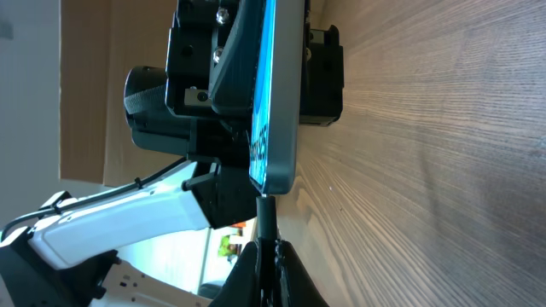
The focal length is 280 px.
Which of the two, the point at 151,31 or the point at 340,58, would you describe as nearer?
the point at 340,58

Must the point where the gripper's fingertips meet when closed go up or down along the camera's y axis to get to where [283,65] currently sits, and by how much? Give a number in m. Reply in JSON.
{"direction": "up", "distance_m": 0.055}

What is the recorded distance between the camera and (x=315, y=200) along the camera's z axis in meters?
0.602

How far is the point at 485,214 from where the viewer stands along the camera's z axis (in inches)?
8.67

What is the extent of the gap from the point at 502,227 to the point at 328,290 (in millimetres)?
323

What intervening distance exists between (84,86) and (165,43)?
0.289 m

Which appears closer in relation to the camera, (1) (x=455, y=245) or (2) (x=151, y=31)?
(1) (x=455, y=245)

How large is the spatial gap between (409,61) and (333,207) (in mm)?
270

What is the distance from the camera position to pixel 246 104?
13.6 centimetres

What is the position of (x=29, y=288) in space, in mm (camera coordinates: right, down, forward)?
(-253, 143, 289)

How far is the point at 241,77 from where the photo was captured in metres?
0.120

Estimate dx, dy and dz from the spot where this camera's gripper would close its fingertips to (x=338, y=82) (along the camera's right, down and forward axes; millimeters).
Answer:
(39, -75, 63)

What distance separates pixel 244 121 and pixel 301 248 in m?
0.520

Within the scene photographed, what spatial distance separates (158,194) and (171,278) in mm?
2545

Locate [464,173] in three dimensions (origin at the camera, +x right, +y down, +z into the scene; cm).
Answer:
(17.4, 1.8, 24.5)

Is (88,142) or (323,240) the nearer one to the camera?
(323,240)

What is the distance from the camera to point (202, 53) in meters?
0.157

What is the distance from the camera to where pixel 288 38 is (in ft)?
0.212

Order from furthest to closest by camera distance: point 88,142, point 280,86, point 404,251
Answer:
point 88,142
point 404,251
point 280,86

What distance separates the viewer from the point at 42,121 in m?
2.210

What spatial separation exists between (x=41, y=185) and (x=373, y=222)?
9.165 feet

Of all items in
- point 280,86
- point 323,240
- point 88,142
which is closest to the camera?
point 280,86

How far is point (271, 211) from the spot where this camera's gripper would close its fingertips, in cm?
1.4

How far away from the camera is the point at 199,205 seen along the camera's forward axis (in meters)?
0.262

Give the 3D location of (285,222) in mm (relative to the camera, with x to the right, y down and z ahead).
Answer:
(45, 203, 812)

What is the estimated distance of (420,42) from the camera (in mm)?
341

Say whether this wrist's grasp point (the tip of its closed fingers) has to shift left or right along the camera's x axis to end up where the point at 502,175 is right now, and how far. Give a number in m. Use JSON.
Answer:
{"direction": "right", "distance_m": 0.180}
